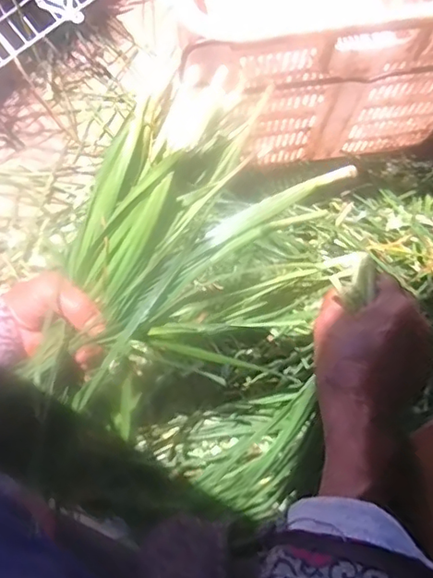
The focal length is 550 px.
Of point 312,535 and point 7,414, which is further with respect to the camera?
point 7,414

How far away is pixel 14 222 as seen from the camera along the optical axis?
0.917 m

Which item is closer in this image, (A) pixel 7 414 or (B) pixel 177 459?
(A) pixel 7 414

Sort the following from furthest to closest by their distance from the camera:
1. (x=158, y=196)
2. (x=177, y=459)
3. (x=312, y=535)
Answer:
(x=177, y=459) → (x=158, y=196) → (x=312, y=535)

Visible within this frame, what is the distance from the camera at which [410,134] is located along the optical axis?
0.955 metres

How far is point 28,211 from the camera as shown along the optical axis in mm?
927

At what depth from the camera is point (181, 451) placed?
60.9cm

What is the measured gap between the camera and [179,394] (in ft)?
2.109

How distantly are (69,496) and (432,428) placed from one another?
0.366 meters

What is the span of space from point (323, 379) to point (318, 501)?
0.267 feet

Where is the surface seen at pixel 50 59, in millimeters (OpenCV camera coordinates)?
(-330, -453, 1051)

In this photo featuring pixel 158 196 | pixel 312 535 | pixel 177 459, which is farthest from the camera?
pixel 177 459

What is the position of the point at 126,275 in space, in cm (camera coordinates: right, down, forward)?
(-7.1, -1.1, 42.5)

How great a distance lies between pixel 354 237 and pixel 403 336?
0.481 metres

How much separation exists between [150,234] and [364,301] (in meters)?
0.163

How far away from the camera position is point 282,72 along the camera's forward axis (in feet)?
2.373

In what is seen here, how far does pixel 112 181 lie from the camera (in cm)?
43.2

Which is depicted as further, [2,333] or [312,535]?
[2,333]

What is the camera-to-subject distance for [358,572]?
313mm

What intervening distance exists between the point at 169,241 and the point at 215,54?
0.339 meters

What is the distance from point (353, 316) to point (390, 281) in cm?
4.4

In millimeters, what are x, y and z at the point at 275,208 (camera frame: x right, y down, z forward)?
(43, -63, 426)

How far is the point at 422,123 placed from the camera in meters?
0.925
